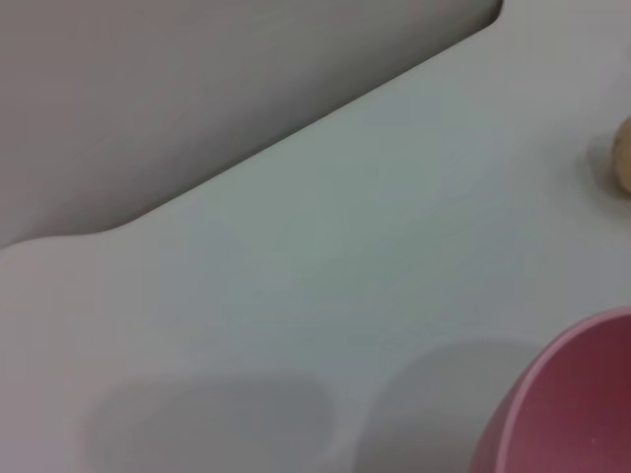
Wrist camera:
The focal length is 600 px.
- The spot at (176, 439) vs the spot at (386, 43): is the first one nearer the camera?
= yes
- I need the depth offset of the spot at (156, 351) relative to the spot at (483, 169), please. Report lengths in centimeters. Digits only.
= -7.1
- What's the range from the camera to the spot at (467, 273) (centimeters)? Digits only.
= 31.2
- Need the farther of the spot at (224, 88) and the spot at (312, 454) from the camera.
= spot at (224, 88)
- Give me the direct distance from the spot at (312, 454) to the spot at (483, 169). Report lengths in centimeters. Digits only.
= 19.4
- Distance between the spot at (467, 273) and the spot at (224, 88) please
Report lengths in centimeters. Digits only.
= 16.9
